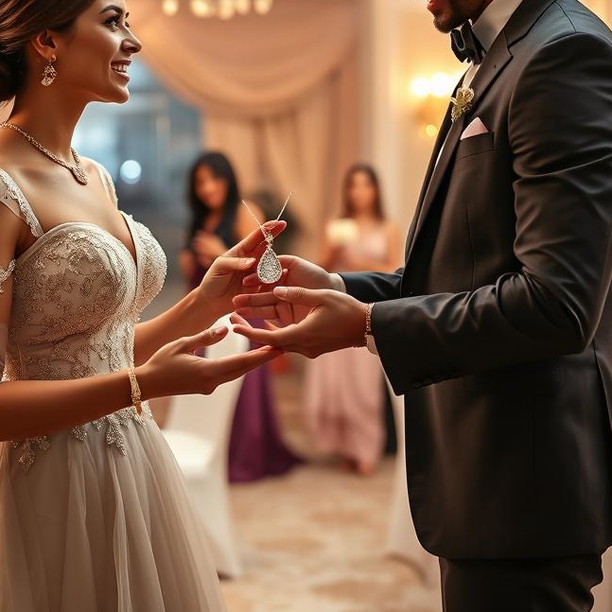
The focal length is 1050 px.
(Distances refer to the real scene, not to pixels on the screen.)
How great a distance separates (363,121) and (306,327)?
7.02m

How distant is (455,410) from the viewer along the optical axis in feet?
5.67

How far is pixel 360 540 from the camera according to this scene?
492 centimetres

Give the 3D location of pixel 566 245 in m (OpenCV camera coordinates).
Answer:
(0.36, -0.09, 1.48)

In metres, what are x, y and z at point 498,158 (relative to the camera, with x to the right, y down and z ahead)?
(0.29, -0.23, 1.61)

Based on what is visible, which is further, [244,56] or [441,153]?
[244,56]

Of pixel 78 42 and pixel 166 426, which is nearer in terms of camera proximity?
pixel 78 42

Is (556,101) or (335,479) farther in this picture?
(335,479)

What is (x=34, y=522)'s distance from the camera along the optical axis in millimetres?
1881

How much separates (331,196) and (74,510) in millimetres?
7164

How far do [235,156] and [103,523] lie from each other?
23.3ft

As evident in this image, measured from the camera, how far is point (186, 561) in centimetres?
201

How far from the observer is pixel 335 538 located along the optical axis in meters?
4.95

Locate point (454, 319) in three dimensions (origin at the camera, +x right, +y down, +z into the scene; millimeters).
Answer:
(218, 19, 1553)

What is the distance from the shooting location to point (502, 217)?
1618mm

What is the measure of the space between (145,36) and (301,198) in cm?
191

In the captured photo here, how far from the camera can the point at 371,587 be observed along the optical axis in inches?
170

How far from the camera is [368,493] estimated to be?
5.77 m

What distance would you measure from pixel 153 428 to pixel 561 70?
1065mm

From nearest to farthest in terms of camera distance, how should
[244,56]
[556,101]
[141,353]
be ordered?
[556,101]
[141,353]
[244,56]

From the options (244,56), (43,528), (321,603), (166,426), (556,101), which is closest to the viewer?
(556,101)

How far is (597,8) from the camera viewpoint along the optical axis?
6.25m

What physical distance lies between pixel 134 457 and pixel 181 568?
0.22 metres
